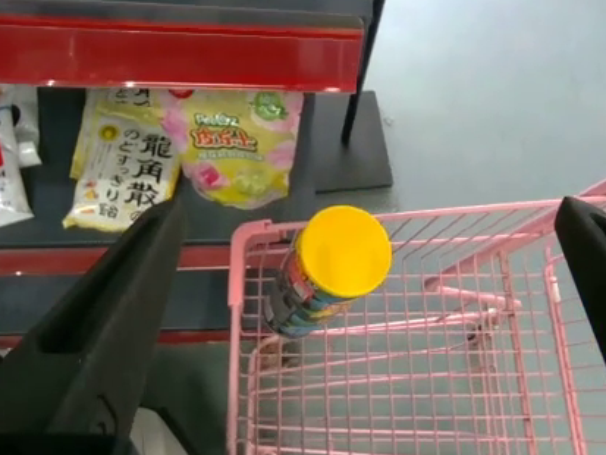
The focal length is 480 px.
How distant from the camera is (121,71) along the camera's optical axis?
273 millimetres

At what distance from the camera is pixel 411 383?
104.0cm

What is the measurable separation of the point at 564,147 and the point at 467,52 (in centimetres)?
40.8

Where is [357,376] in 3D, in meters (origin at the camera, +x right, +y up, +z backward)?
(0.118, -0.326, -1.038)

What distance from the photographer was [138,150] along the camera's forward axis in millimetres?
661

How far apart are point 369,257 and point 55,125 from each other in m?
0.552

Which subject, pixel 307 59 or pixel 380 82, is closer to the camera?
pixel 307 59

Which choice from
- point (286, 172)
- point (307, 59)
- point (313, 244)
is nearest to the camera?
point (307, 59)

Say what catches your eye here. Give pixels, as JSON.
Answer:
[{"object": "pink cart", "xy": [597, 392]}]

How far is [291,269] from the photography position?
37.9 centimetres

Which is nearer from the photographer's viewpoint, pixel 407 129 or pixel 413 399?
pixel 413 399

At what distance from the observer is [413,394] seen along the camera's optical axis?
102.3 centimetres

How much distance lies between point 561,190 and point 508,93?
0.331 meters

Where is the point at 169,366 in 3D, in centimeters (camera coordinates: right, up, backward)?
(-29.1, -30.4, -106.4)

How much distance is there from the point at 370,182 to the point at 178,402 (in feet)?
2.242

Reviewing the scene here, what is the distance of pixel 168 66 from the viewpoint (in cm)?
27.2

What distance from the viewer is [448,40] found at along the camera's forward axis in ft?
4.788

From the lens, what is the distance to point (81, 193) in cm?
63.9
